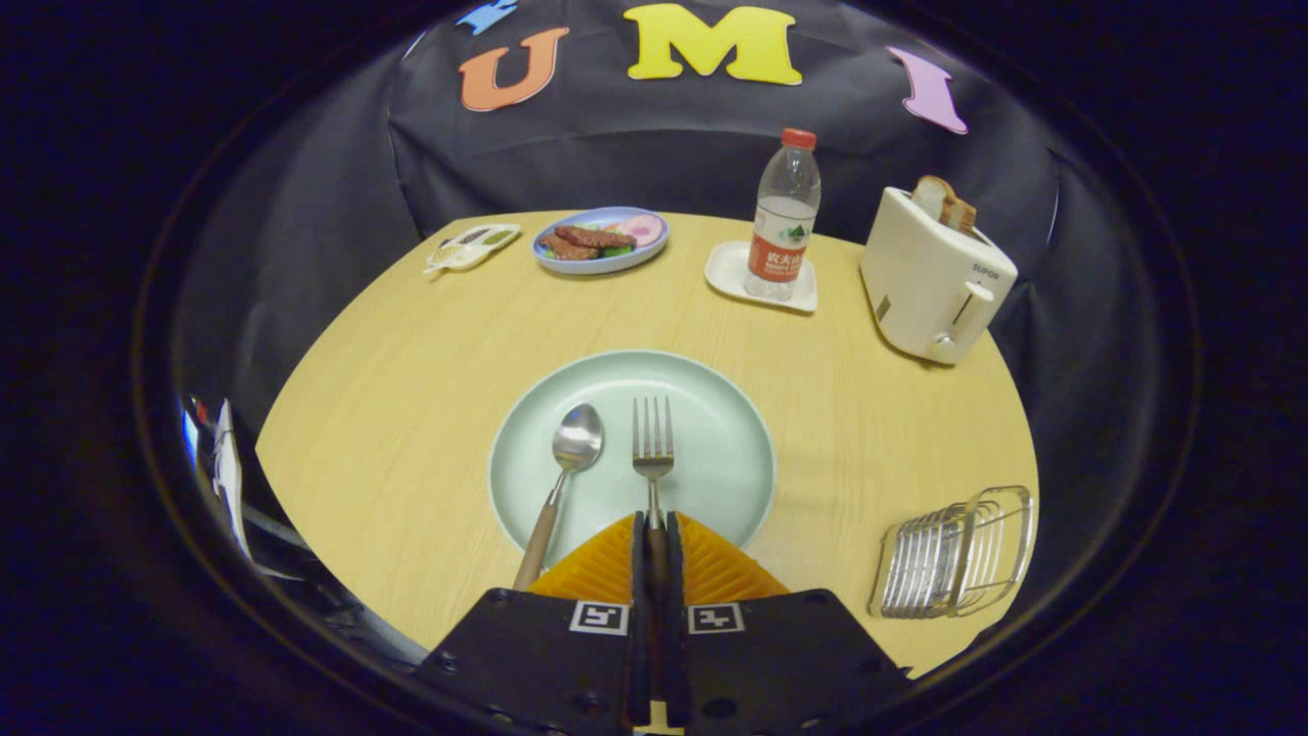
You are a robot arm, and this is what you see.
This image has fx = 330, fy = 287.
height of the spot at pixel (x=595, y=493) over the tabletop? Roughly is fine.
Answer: Around 0 cm.
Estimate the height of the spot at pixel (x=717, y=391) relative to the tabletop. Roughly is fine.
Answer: Around 2 cm.
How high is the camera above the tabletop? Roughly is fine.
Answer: Around 24 cm.
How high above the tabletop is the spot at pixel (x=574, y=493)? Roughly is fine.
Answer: Around 0 cm.
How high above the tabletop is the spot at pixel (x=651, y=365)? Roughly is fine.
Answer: Around 2 cm.
